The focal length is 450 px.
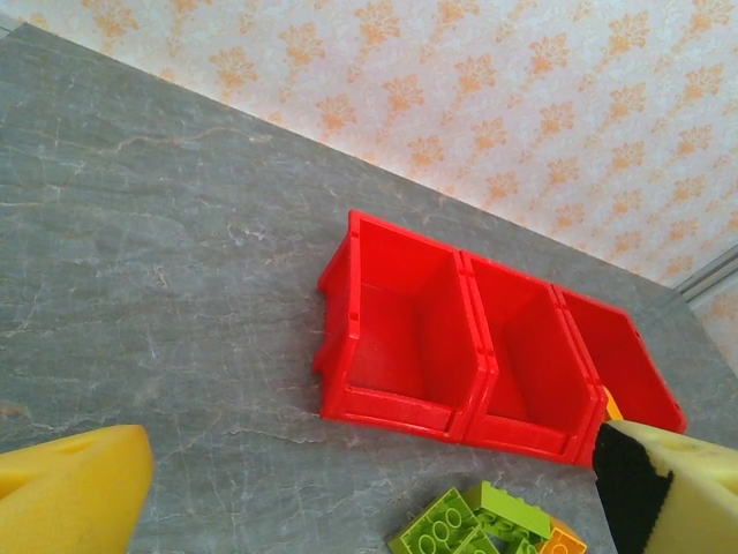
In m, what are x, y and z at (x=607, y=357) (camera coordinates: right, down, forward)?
(0.283, 0.092, 0.523)

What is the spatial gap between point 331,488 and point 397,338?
160 millimetres

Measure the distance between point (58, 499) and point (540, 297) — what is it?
47.6 cm

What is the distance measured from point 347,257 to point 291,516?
0.649ft

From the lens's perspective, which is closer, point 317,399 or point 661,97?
point 317,399

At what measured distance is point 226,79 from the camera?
0.578 metres

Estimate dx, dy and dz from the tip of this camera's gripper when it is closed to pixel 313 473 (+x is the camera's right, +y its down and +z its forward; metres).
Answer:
(-0.037, 0.105, 0.230)

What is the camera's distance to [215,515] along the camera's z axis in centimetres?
27.9

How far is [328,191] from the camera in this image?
0.554 meters

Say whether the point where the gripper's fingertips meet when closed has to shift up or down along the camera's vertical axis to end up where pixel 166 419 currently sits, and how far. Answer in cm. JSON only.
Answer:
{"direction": "down", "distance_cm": 6.0}

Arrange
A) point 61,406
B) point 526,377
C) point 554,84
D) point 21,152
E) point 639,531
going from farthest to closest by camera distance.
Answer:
point 554,84 → point 526,377 → point 21,152 → point 61,406 → point 639,531

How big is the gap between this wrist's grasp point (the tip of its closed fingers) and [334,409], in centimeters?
24.2

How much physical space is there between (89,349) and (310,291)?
7.52 inches

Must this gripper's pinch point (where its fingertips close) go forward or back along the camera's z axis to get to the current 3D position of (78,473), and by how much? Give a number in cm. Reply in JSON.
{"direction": "back", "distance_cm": 1.9}

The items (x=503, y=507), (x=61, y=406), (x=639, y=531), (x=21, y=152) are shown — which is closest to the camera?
(x=639, y=531)

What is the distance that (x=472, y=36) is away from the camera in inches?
21.86

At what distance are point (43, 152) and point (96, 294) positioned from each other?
16.1 centimetres

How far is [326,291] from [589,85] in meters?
0.467

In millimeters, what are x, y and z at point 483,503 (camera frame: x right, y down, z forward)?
(89, 167, 333)

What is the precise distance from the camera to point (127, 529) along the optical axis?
0.088 meters

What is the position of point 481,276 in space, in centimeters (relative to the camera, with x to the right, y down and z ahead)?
(12.1, -0.2, 46.5)

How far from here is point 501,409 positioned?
1.460 feet

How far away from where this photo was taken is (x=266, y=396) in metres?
0.346

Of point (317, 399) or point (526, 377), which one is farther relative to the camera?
point (526, 377)

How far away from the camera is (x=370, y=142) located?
2.135 feet

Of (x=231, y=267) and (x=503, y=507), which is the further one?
(x=231, y=267)

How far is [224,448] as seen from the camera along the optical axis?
0.307m
